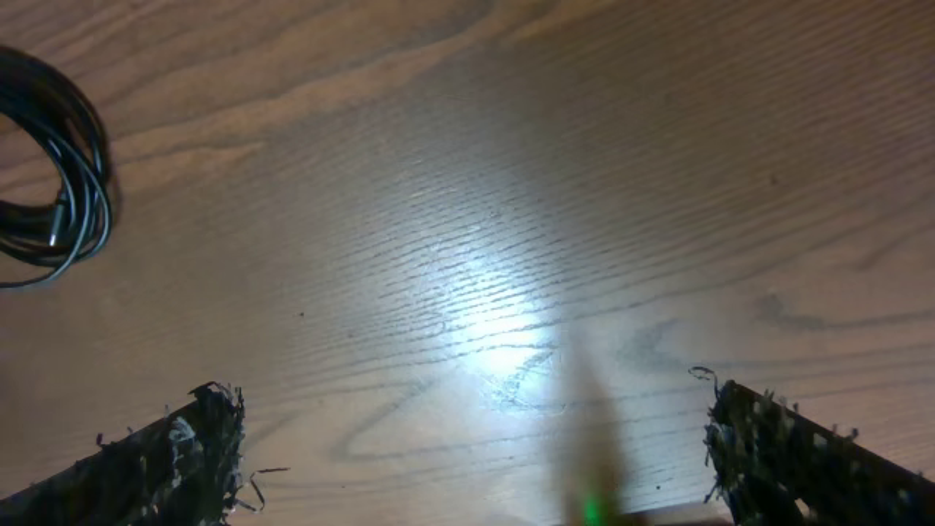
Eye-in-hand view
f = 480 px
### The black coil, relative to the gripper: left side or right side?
left

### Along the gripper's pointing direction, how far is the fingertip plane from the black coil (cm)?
19.1 cm

